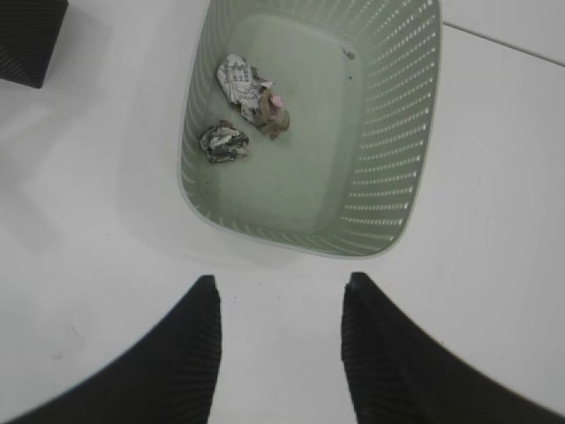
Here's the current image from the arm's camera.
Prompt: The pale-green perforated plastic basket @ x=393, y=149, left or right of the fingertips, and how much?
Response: Right: 8.8 centimeters.

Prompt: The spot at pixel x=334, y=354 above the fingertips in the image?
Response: No.

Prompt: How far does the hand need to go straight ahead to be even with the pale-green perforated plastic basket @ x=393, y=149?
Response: 20.6 centimeters.

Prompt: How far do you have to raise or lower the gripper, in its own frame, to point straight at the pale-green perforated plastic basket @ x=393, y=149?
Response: Down: 3.0 centimeters.

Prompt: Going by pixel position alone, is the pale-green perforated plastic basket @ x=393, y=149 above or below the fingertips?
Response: Above.

